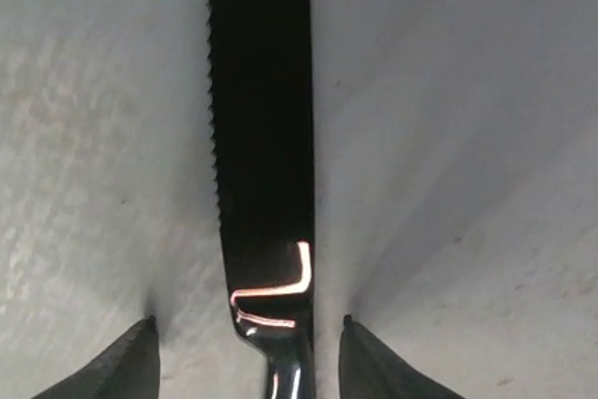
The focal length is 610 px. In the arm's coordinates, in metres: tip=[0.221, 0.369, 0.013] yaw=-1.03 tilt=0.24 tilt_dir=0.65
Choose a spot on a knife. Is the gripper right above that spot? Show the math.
Knife: pixel (260, 7)
Where the gripper would land: (248, 330)
Gap right in the picture ≈ 0.001 m
Gap up in the picture ≈ 0.076 m
Picture right, in the arm's axes = (cos(yaw), sin(yaw)) = (cos(-1.03), sin(-1.03)) = (0.515, -0.857)
Picture up, in the arm's axes = (-sin(yaw), cos(yaw)) = (0.857, 0.515)
Move = gap right × picture right + gap up × picture up = 0.001 × (0.515, -0.857) + 0.076 × (0.857, 0.515) = (0.066, 0.038) m
Goal = tip + move = (0.221, 0.369) + (0.066, 0.038) = (0.287, 0.407) m
Distance to move = √(0.066² + 0.038²) = 0.076 m
Lined up (within 0.02 m)? 0.076 ≥ 0.02, so no
